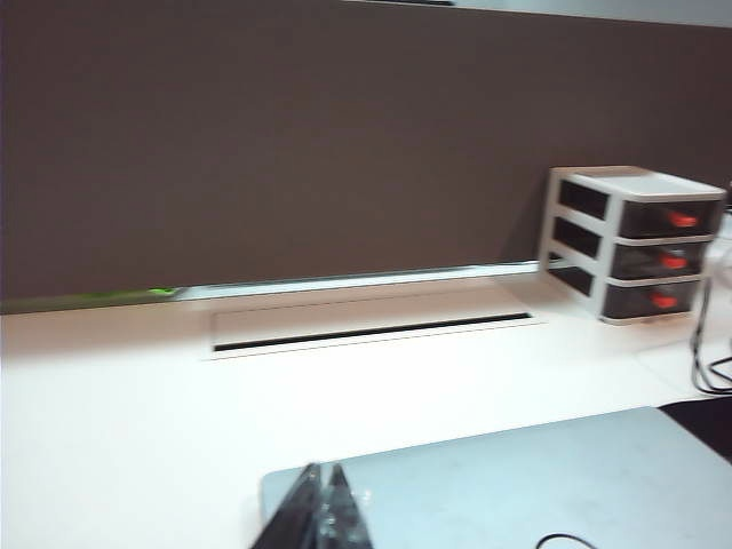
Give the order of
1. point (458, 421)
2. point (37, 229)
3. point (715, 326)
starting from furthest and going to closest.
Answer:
1. point (715, 326)
2. point (37, 229)
3. point (458, 421)

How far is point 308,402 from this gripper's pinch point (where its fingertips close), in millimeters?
370

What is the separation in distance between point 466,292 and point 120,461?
1.483 ft

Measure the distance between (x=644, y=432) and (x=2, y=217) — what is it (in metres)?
0.640

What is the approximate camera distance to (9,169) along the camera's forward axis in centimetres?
52.9

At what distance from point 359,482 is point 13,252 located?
0.470 m

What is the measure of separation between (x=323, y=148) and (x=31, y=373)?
1.220ft

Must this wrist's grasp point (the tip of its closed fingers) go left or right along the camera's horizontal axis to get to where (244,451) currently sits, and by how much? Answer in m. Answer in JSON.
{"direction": "left", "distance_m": 0.090}

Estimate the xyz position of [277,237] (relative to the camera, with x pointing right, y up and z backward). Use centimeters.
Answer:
(-12.1, 4.7, -63.5)

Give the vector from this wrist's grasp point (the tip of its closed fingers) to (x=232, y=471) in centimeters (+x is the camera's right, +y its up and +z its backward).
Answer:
(-9.3, -10.3, -27.9)

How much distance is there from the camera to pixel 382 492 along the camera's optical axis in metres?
0.333

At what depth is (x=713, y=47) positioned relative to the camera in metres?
0.683

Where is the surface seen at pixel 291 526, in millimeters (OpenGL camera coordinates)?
(-13, -38, -79)

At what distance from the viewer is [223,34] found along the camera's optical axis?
1.735ft

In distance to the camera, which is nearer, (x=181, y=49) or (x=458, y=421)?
(x=458, y=421)

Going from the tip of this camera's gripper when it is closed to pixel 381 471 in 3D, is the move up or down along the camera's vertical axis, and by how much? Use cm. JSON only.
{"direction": "down", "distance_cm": 9.4}

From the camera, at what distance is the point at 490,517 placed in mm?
317

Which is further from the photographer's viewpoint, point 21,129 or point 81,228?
point 81,228

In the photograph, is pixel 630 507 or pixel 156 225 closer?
pixel 630 507

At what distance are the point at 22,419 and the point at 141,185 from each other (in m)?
0.262

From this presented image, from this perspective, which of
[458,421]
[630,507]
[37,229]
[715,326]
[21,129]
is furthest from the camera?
[715,326]

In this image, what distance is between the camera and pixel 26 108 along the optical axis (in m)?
0.511

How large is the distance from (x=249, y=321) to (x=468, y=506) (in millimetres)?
348

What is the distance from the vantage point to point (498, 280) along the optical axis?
0.736 metres

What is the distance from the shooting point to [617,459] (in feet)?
1.212

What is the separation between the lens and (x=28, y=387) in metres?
0.462

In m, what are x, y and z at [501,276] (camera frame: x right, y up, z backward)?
(0.182, 0.000, -0.751)
